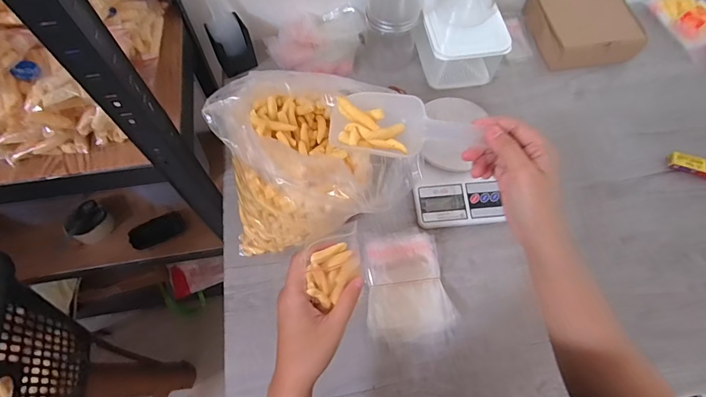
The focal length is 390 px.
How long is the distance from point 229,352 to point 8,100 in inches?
15.68

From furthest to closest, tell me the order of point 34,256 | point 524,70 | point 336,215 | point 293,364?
point 34,256, point 524,70, point 336,215, point 293,364

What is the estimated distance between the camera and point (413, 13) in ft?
2.15

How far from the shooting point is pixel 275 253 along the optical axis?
0.55 m

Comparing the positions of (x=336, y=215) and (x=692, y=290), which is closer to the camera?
(x=336, y=215)

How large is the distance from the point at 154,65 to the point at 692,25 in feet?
3.11

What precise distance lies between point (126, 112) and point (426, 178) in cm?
39.9

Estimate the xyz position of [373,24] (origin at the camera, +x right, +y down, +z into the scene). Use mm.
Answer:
(35, -293, 654)

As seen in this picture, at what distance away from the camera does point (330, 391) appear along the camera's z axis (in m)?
0.48

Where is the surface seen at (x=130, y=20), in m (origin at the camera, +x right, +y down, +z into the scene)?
(-0.324, -0.259, 0.565)

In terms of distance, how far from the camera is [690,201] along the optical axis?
0.59m

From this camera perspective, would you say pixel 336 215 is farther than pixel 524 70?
No

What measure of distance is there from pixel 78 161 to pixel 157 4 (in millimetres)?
280

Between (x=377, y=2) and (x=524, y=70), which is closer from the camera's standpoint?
(x=377, y=2)

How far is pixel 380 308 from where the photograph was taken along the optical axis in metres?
0.52

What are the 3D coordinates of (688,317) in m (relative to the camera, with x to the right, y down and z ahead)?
(0.443, 0.157, 0.513)

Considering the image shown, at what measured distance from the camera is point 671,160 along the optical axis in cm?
62.1

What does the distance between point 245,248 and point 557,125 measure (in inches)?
21.33

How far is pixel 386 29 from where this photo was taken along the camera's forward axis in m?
0.65

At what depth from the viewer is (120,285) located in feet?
3.80

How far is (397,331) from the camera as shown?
509 mm

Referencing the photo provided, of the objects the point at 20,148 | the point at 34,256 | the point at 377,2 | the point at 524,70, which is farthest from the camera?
the point at 34,256

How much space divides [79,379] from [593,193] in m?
0.94
